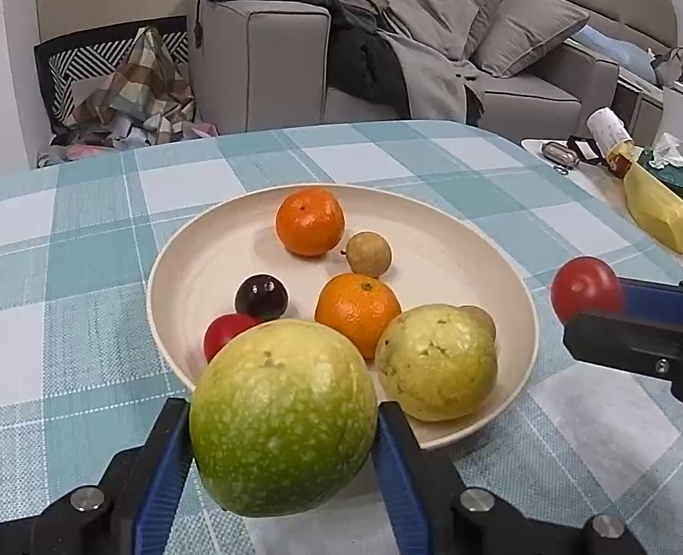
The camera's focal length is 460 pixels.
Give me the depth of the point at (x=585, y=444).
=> 19 centimetres
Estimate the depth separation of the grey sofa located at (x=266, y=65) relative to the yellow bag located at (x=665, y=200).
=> 32 centimetres
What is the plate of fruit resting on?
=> It is resting on a table covered with a checked cloth.
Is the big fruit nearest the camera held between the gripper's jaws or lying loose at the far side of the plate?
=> Held between the jaws
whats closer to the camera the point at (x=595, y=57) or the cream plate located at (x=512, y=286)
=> The cream plate located at (x=512, y=286)
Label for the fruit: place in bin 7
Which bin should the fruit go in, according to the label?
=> Bin 7
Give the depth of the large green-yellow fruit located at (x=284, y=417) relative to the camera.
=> 9 centimetres
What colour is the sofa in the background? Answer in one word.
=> Grey
